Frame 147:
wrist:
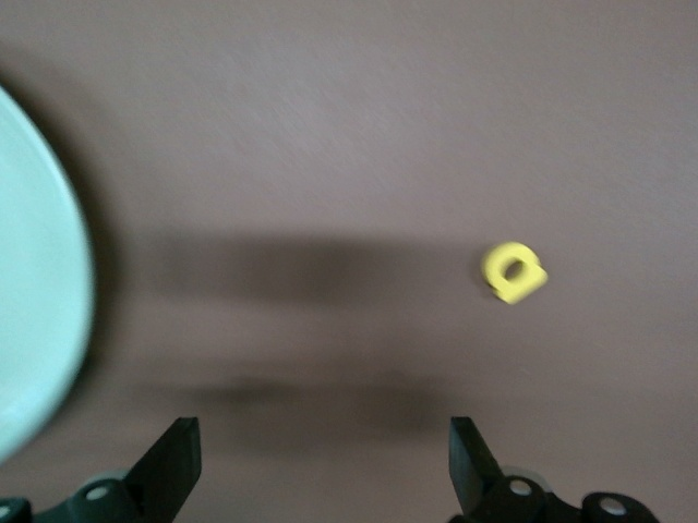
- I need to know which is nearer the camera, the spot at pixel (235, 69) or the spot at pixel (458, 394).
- The spot at pixel (235, 69)
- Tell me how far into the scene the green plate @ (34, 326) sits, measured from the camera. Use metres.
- 0.181 m
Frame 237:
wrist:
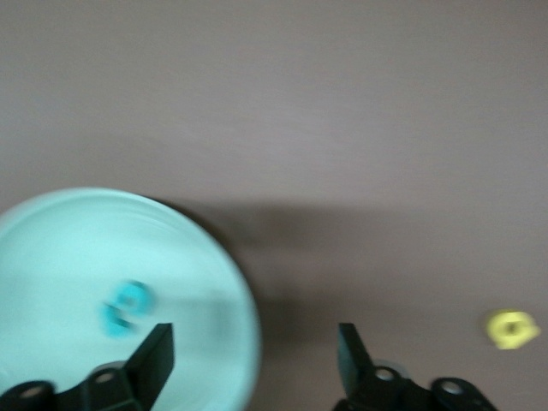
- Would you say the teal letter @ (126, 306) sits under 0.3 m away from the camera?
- Yes
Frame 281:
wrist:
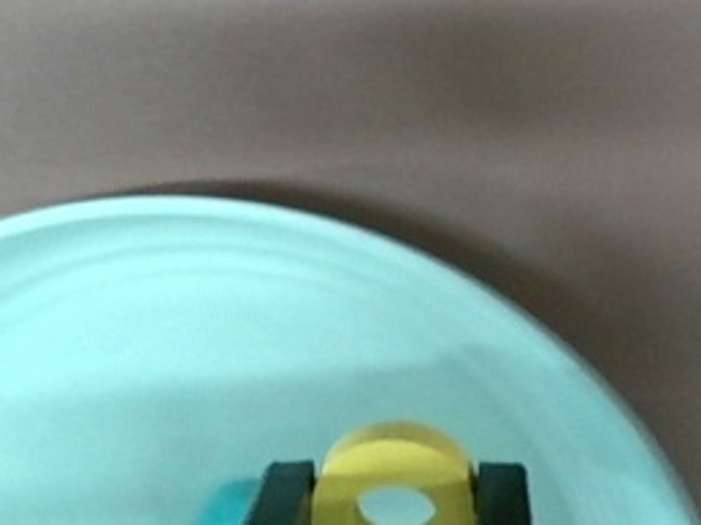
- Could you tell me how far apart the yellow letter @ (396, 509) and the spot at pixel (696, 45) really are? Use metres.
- 0.099 m
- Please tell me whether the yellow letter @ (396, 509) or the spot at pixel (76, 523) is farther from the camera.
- The spot at pixel (76, 523)
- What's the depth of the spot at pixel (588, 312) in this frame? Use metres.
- 0.205 m
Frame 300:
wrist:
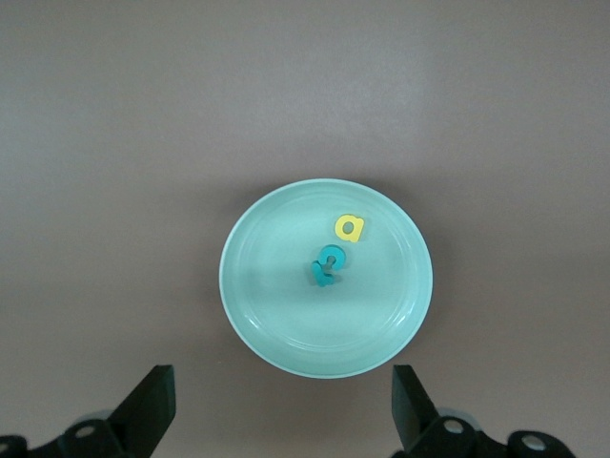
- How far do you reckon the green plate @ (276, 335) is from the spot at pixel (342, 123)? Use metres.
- 0.215 m
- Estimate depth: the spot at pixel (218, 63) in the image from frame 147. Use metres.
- 0.178 m
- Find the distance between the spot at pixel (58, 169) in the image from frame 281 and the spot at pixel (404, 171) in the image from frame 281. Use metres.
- 0.068 m
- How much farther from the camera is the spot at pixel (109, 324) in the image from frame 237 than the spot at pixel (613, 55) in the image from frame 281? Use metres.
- 0.044 m
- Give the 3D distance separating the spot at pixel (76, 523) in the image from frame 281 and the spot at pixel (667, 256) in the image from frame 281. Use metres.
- 0.131 m
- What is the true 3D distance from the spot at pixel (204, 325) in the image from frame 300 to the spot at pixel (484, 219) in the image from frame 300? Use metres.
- 0.299 m
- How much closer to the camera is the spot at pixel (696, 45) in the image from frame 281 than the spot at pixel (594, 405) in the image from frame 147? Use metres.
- 0.034 m
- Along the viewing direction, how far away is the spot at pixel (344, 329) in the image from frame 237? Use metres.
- 0.145 m
